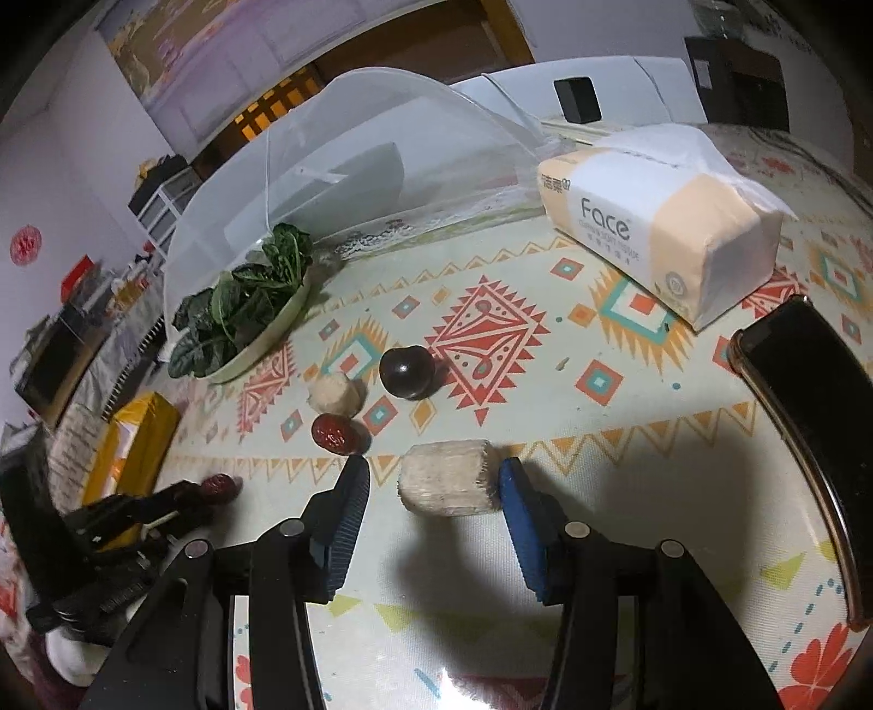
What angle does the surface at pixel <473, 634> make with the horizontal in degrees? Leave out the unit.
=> 0
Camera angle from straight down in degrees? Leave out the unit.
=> 48
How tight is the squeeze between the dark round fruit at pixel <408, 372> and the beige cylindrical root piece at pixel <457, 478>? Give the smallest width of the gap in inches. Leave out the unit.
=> 1.7
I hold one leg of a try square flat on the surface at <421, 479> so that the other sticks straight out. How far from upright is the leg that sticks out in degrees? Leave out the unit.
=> 11
